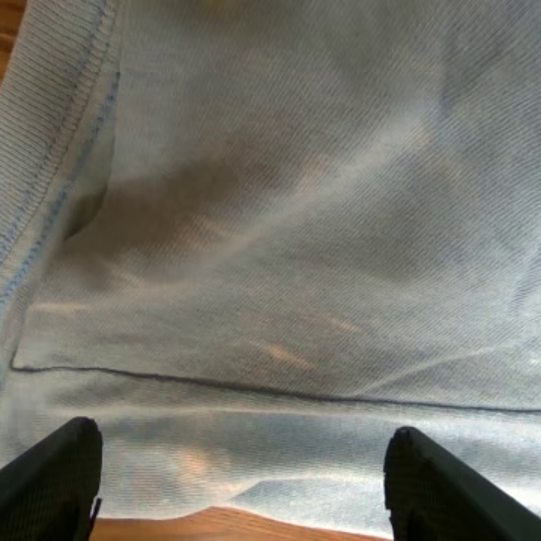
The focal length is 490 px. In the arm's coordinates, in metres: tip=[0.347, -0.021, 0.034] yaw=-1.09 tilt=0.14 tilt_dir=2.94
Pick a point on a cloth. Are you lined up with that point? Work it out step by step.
Cloth: at (329, 223)
Going straight down, the gripper lands at: (258, 316)
Offset right in the picture ≈ 0.017 m
Offset up in the picture ≈ 0.028 m
Picture right, in the arm's axes = (cos(yaw), sin(yaw)) = (cos(-1.09), sin(-1.09)) = (0.462, -0.887)
Picture up, in the arm's axes = (-sin(yaw), cos(yaw)) = (0.887, 0.462)
Move = offset right · picture right + offset up · picture up = 0.017 · (0.462, -0.887) + 0.028 · (0.887, 0.462) = (0.033, -0.002) m
New position = tip + move = (0.347, -0.021) + (0.033, -0.002) = (0.380, -0.023) m
Length of the move = √(0.033² + (-0.002)²) = 0.033 m
Lined up (within 0.02 m)? 0.033 ≥ 0.02, so no
